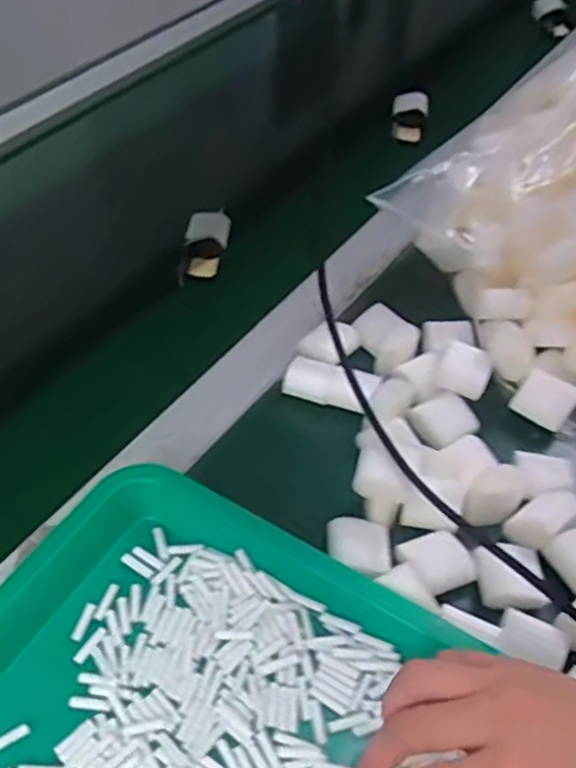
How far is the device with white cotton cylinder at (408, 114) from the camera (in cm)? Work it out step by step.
Opposite edges: (411, 90), (411, 145)
Real size ≈ 6.2 cm
Size in pixels = 145 - 90 = 55 px
Focal length ≈ 660 px
Distance = focal length * real size / size in pixels = 660 * 6.2 / 55 = 74.4 cm
